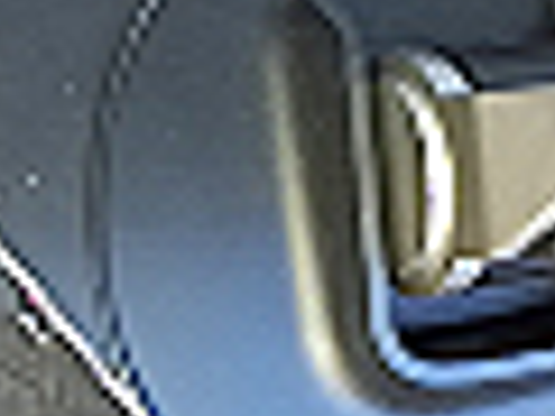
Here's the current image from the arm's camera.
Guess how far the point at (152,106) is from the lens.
The point at (152,106) sits about 41.8 centimetres away.
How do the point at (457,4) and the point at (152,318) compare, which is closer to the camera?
The point at (152,318) is closer.
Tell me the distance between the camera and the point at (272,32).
The point at (272,32) sits about 44.2 centimetres away.
